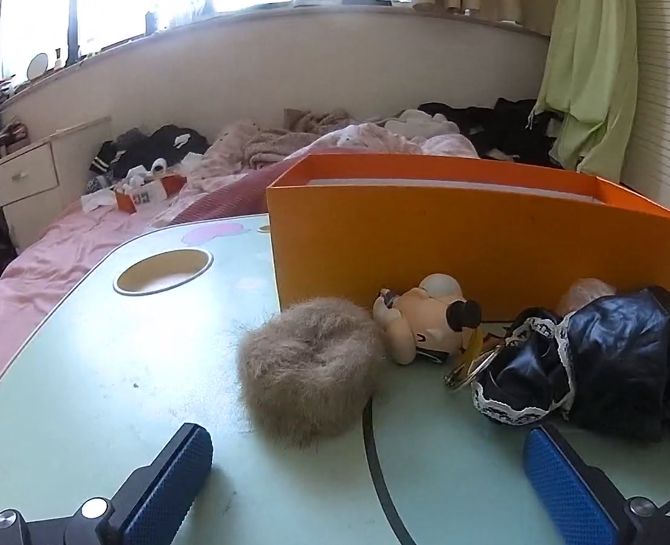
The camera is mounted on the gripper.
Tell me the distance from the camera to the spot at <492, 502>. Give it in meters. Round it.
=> About 0.09 metres.
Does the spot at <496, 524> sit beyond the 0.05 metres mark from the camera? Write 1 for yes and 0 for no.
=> 1
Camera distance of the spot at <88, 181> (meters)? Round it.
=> About 1.25 metres.
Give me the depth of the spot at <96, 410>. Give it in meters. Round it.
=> About 0.14 metres.
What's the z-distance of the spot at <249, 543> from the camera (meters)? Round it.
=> About 0.08 metres.
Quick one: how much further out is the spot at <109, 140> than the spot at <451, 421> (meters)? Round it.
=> About 1.22 metres.
